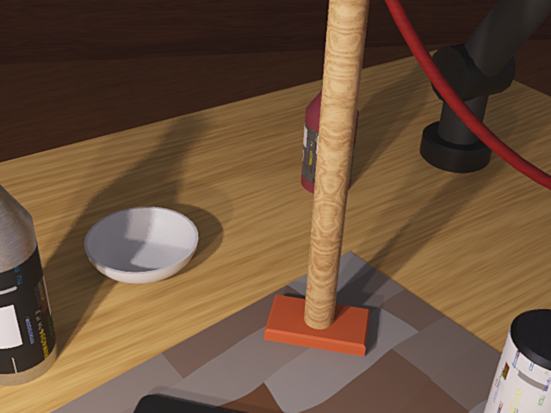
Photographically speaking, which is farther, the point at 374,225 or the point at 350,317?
the point at 374,225

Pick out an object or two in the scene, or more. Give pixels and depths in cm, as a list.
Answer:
- bowl (141, 244): 77.5 cm

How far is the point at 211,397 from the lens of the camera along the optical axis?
604mm

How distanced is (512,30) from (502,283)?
0.292 m

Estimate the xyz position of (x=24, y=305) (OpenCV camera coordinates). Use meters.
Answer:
(-0.206, 0.082, 0.571)

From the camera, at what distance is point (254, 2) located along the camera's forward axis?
277.8 cm

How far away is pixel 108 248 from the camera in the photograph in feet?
2.489

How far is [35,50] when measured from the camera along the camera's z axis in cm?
270.4

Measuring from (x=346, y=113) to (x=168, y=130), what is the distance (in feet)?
1.715

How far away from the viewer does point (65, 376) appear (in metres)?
0.620

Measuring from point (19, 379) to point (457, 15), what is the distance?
9.096 ft

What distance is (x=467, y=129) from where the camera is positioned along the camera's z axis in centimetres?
91.8

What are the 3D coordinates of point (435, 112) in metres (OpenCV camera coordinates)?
(0.250, -0.148, 1.089)

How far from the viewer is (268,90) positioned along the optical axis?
2595 mm

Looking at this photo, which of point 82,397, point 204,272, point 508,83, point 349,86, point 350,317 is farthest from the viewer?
point 508,83

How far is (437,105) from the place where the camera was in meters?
1.110

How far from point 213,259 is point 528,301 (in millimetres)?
337

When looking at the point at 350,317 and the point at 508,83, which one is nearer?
the point at 350,317
